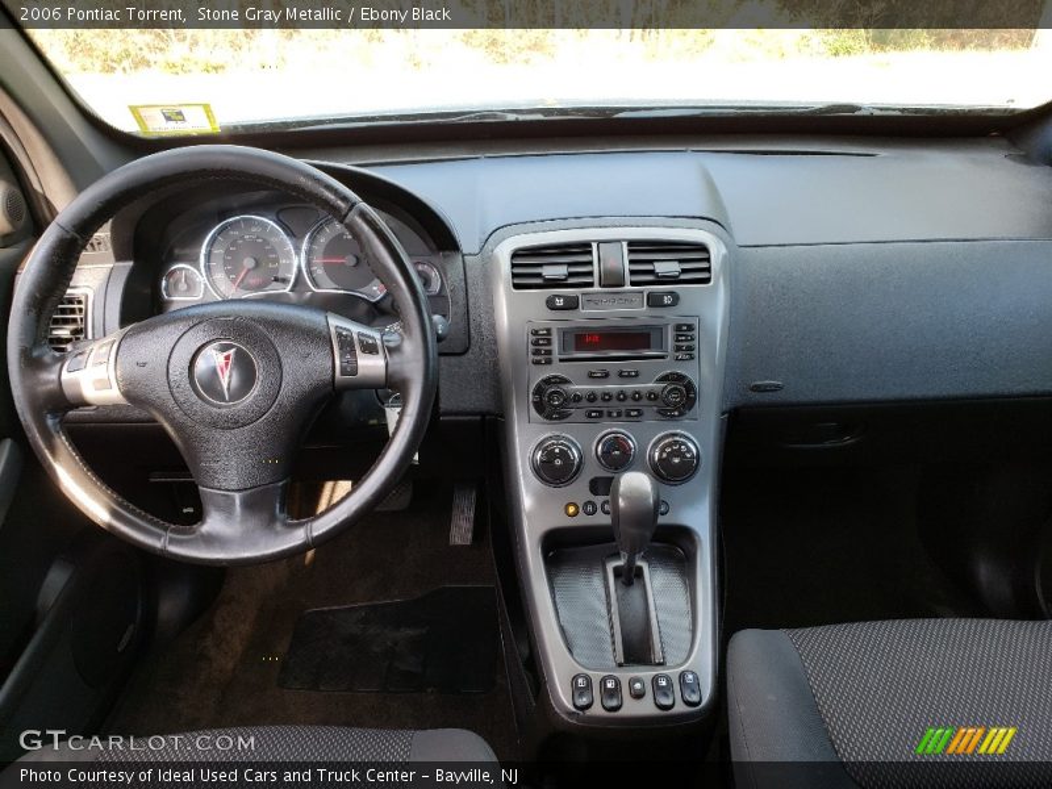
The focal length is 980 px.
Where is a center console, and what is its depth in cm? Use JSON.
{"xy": [617, 460], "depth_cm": 106.7}
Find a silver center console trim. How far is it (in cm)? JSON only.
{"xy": [643, 431], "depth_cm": 107.1}
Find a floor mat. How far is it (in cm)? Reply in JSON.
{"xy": [267, 626], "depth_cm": 141.2}
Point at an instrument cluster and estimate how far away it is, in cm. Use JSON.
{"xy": [283, 261], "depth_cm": 107.0}
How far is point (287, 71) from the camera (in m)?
1.119
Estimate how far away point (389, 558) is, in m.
1.488
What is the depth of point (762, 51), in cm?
112.8
